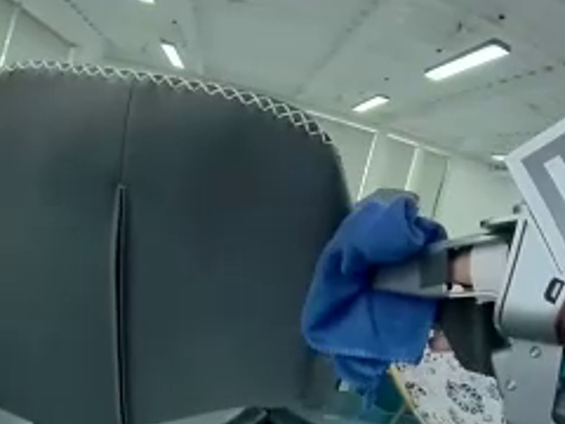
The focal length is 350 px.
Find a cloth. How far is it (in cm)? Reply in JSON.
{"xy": [370, 297], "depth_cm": 25.5}
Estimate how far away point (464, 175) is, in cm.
523.9
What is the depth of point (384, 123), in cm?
519.8
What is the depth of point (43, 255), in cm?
26.6
